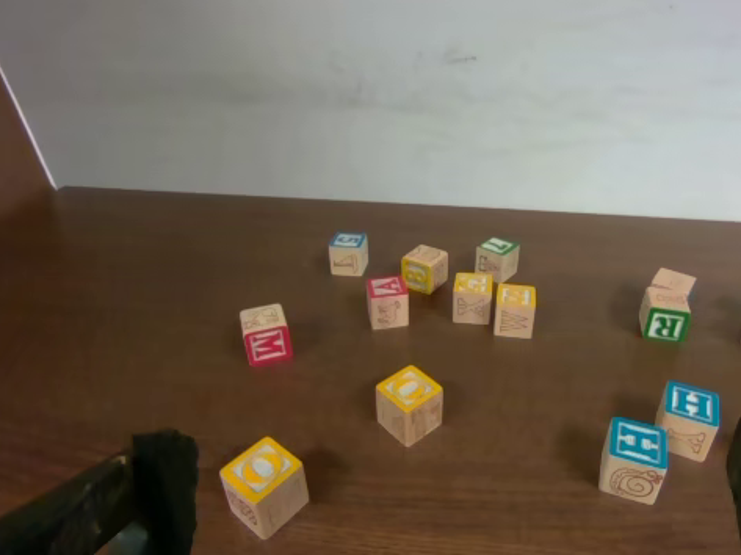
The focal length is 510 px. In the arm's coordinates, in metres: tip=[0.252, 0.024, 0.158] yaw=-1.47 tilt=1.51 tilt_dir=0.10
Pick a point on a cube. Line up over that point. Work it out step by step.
Cube: pixel (263, 478)
Where the gripper would land: below the image
Gap right in the image: about -0.085 m
Gap up in the image: about 0.100 m
Image right, in the arm's axes = (cos(yaw), sin(yaw)) = (cos(-1.47), sin(-1.47)) = (0.101, -0.995)
Image up, in the arm's axes = (-sin(yaw), cos(yaw)) = (0.995, 0.101)
Move = gap right * image right + gap up * image up = -0.085 * (0.101, -0.995) + 0.100 * (0.995, 0.101) = (0.091, 0.095) m
Target = tip + move = (0.252, 0.024) + (0.091, 0.095) = (0.343, 0.119) m
Distance to move = sqrt(0.091^2 + 0.095^2) = 0.132 m
Lined up to begin with (within 0.02 m)? 0.132 >= 0.02, so no
